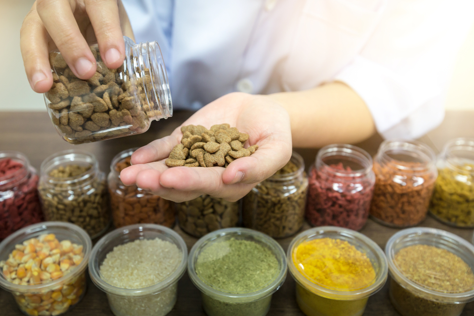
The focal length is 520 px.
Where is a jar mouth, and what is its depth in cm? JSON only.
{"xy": [355, 242], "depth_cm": 42.0}
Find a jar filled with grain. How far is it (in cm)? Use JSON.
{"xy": [278, 201], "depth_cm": 43.7}
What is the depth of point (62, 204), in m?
0.435
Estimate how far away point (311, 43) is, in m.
0.537
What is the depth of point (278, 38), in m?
0.545
